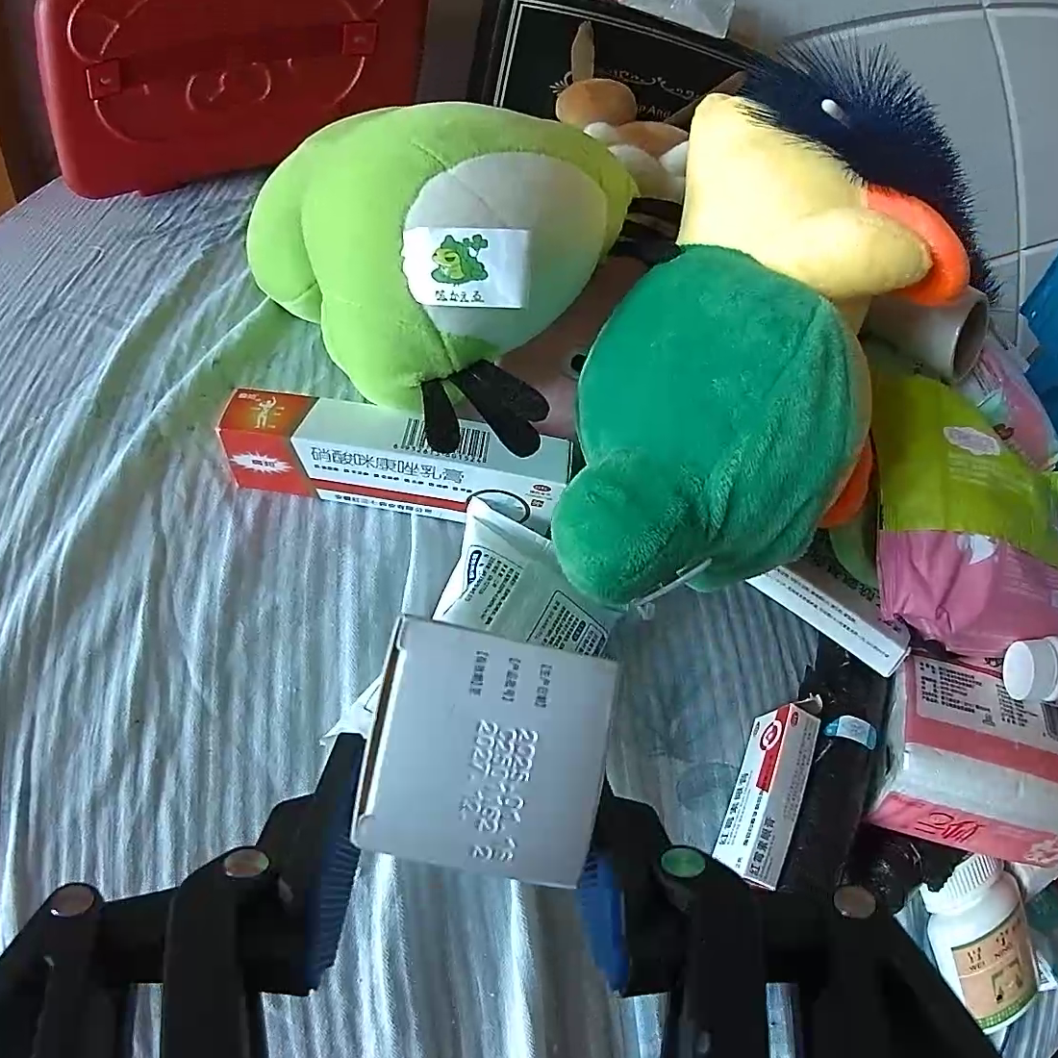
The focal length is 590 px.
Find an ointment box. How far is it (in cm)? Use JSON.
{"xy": [402, 456], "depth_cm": 21.0}
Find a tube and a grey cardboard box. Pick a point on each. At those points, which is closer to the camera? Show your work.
Tube: at (517, 586), depth ≈ 21.1 cm
Grey cardboard box: at (493, 754), depth ≈ 8.2 cm
Compare the depths: 8.2 < 21.1
Closer: grey cardboard box
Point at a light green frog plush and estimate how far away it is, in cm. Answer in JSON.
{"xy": [440, 239], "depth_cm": 14.7}
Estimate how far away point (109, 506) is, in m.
0.230
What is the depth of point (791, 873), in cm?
17.3
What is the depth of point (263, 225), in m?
0.233
